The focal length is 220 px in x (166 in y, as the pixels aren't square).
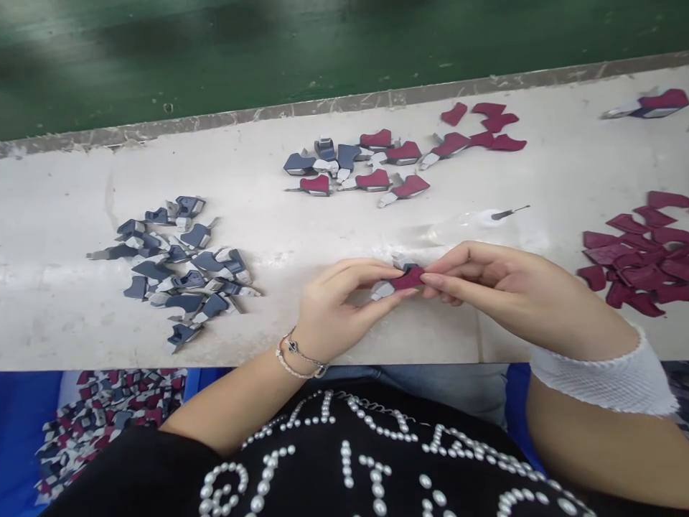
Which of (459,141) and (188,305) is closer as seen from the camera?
(188,305)

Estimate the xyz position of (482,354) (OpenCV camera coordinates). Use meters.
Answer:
(0.146, 0.137, 0.274)

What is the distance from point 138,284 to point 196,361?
145mm

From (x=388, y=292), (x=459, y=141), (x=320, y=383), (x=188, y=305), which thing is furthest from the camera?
(x=320, y=383)

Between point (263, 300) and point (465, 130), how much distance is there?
1.187 feet

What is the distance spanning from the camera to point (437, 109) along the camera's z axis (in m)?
0.285

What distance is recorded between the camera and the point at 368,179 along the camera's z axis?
0.259 m

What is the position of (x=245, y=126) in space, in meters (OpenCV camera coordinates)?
(-0.133, -0.234, 0.275)

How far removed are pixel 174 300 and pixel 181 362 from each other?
111 mm

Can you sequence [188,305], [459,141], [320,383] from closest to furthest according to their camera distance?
1. [188,305]
2. [459,141]
3. [320,383]

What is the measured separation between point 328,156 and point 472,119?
7.07 inches

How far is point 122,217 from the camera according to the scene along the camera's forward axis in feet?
0.853

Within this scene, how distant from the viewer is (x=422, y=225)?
0.905ft

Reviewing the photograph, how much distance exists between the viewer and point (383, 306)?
20.6cm

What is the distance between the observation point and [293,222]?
10.66 inches

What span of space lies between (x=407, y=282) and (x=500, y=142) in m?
0.248

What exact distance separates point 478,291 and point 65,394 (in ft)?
2.931

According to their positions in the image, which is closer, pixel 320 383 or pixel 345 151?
pixel 345 151

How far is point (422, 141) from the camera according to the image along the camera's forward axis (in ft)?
0.933

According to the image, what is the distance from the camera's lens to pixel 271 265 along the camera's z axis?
26.6 cm

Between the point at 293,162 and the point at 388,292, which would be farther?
the point at 293,162

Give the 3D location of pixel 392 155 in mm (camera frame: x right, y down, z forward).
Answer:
(53, -156, 264)

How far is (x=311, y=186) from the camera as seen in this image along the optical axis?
0.854ft
